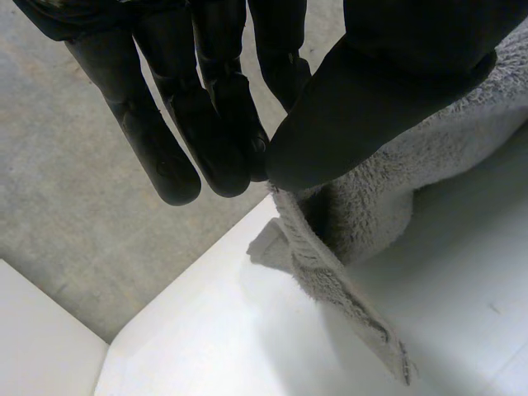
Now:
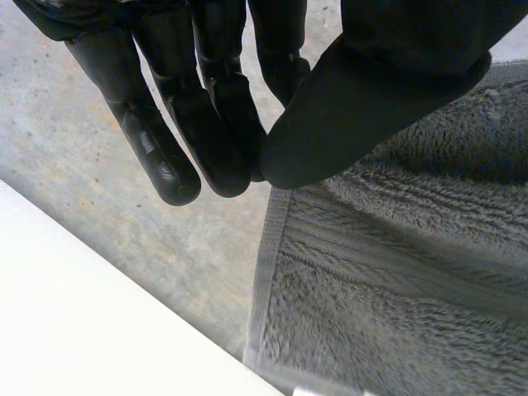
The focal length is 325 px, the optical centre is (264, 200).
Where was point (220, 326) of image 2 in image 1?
[41, 263]
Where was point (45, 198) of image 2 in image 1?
out of view
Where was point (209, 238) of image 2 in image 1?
[41, 165]
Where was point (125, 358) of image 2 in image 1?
out of view
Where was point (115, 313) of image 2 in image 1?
out of view
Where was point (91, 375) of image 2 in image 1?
out of view
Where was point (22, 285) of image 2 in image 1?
out of view
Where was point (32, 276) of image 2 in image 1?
out of view
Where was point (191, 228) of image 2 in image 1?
[19, 150]
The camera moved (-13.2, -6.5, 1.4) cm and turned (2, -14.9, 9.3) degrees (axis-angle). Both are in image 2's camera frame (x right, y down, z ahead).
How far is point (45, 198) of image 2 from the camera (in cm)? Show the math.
Match in image 1: out of view, so can't triangulate
Depth ≈ 62.3 cm
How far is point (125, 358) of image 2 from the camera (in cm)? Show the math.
Match in image 1: out of view, so can't triangulate
Depth ≈ 59.0 cm
